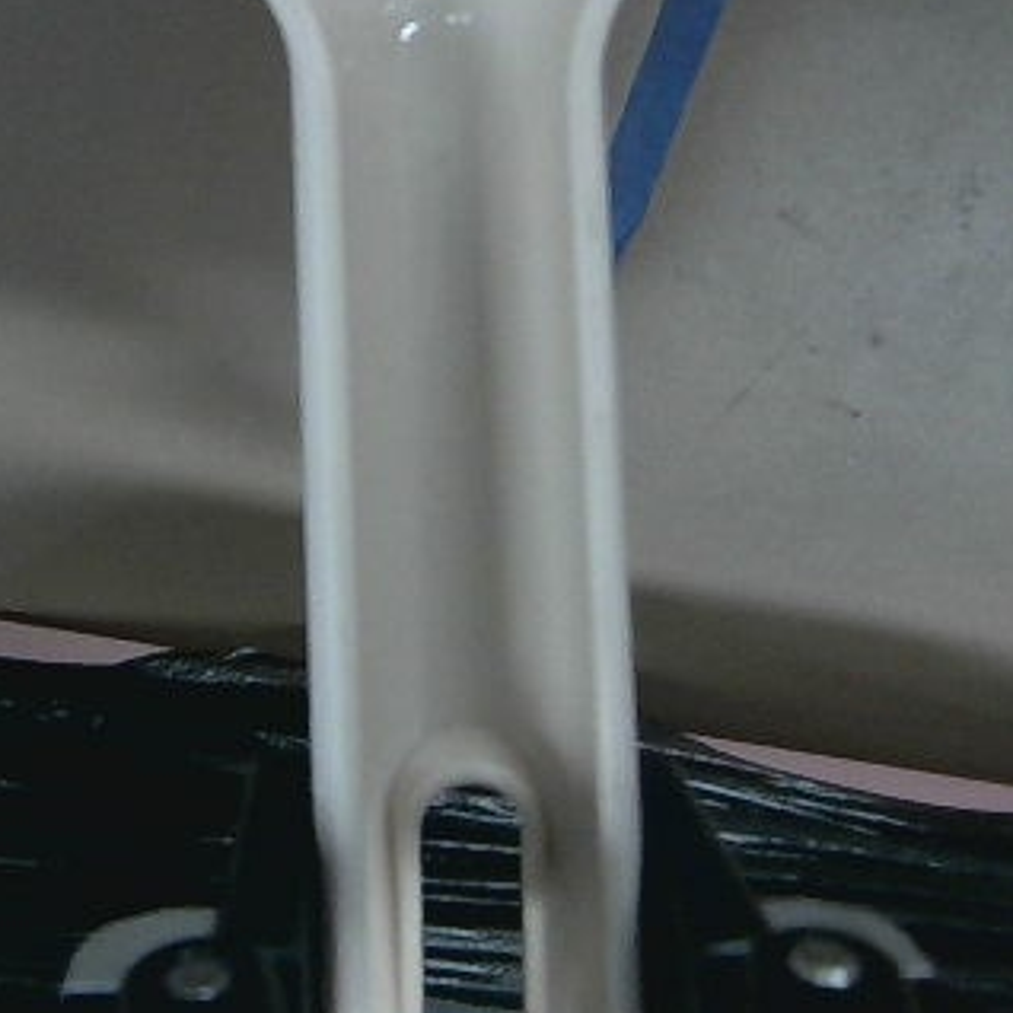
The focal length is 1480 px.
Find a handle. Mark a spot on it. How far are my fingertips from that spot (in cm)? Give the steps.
Where the fingertips would meet: at (461, 850), depth ≈ 16.0 cm
Handle: at (469, 578), depth ≈ 14.6 cm
Ahead = object depth − fingertip depth = 14.6 − 16.0 = -1.4 cm
Right of the fingertips ≈ 0.0 cm
Down from the fingertips ≈ -3.2 cm
Total distance = √(ahead² + right² + down²) = √((-1.4)² + 0.0² + (-3.2)²) = 3.5 cm
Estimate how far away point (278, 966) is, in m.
0.112
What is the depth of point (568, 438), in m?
0.146
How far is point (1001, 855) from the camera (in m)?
0.258
